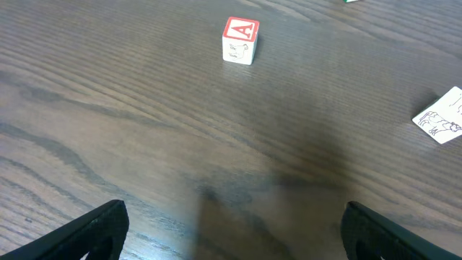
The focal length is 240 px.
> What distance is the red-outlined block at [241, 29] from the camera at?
Around 221mm.
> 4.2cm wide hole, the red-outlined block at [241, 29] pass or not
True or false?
True.
